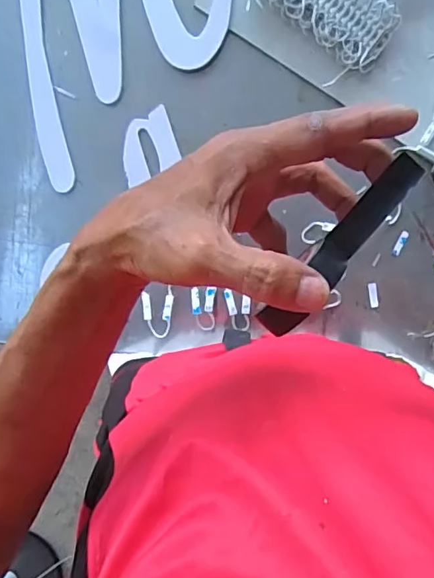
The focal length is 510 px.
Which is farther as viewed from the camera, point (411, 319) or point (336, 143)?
point (411, 319)

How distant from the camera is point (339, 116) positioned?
24.4cm

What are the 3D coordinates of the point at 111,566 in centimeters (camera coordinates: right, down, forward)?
(-6.0, 16.0, 29.7)

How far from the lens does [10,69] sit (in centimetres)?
53.3

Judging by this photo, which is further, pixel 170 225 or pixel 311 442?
pixel 311 442

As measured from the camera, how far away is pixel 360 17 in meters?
0.481

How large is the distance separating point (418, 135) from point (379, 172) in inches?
10.69

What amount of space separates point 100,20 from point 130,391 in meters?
0.365

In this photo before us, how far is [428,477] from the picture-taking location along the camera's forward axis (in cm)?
26.5

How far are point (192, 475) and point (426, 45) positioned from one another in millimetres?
449

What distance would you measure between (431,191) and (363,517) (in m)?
0.369

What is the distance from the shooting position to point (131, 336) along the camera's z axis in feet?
1.844

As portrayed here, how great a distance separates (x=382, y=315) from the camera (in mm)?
532

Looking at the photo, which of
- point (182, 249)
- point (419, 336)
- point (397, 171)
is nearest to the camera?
point (182, 249)

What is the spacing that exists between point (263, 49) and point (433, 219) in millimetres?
241

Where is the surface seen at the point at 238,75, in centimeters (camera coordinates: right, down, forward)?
(2.2, -21.3, 51.8)

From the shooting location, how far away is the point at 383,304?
0.531 meters

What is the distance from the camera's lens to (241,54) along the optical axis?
20.24 inches

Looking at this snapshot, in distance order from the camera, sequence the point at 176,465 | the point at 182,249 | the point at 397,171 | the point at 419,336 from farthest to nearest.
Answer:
1. the point at 419,336
2. the point at 176,465
3. the point at 397,171
4. the point at 182,249

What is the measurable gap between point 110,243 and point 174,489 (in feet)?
0.490

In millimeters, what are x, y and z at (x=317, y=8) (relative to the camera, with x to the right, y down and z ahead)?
(95, -264, 484)

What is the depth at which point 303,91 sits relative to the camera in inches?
20.14

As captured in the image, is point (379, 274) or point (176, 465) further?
point (379, 274)
